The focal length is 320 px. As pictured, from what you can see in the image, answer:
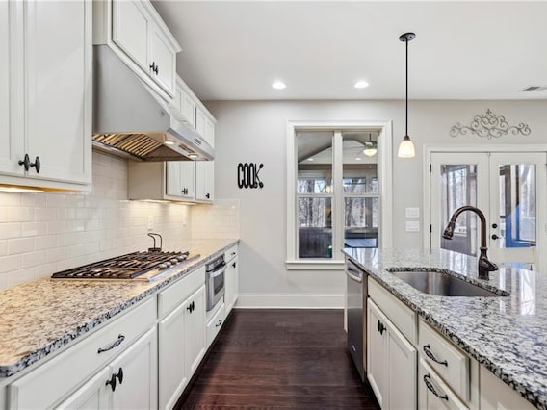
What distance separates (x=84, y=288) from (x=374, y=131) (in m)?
3.84

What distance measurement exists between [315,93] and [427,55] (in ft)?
4.42

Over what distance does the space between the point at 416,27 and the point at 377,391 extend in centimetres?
270

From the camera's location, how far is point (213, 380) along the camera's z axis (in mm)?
2381

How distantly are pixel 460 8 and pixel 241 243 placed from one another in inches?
129

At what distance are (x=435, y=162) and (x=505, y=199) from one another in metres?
1.05

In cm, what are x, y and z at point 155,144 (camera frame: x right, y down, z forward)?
(-84, -43, 227)

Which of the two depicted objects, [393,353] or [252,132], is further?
[252,132]

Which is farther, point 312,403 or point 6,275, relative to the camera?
point 312,403

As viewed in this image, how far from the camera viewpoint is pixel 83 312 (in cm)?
117

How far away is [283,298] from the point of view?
4.16 m

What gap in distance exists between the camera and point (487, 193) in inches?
163

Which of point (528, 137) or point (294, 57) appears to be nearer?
point (294, 57)

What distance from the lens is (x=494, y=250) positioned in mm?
2580

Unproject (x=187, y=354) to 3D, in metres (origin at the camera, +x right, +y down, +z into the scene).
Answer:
(-0.57, 0.99, 2.10)

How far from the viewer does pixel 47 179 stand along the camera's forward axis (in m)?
1.30

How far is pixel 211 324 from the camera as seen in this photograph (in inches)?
107

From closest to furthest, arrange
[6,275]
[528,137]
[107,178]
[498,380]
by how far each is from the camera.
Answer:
1. [498,380]
2. [6,275]
3. [107,178]
4. [528,137]

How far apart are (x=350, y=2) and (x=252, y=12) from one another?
71cm

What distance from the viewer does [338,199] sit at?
169 inches

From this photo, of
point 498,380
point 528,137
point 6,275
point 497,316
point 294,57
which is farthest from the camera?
point 528,137

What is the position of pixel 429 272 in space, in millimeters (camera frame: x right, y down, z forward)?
(1029, 449, 2068)

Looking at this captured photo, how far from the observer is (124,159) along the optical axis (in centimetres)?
255
